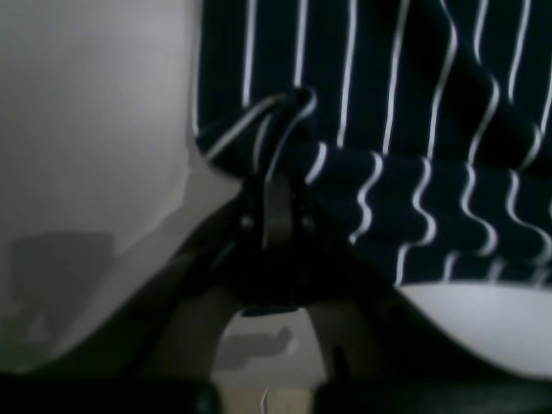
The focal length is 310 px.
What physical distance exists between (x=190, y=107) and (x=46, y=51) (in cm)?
6.7

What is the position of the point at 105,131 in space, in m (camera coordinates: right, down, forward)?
(-0.080, -0.035, 0.146)

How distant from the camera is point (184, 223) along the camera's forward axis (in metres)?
0.153

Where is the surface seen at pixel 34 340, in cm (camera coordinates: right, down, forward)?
(-12.1, 6.7, 15.2)

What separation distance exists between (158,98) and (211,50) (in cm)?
3.3

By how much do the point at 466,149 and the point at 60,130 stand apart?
0.685ft

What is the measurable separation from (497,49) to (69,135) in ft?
0.730

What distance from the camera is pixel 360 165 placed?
0.157 meters

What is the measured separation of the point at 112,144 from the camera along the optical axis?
0.147 m

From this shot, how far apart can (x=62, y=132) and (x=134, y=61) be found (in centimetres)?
4.7

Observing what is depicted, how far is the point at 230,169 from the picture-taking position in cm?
14.7

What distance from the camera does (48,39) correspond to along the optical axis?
138 millimetres

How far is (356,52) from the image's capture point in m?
0.156

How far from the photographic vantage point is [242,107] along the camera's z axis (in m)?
0.146

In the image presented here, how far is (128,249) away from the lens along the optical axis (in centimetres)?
15.3

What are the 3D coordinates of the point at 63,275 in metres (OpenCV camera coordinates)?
(-0.104, 0.034, 0.151)

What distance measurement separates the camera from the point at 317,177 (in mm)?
151

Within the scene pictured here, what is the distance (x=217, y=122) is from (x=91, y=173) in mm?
65
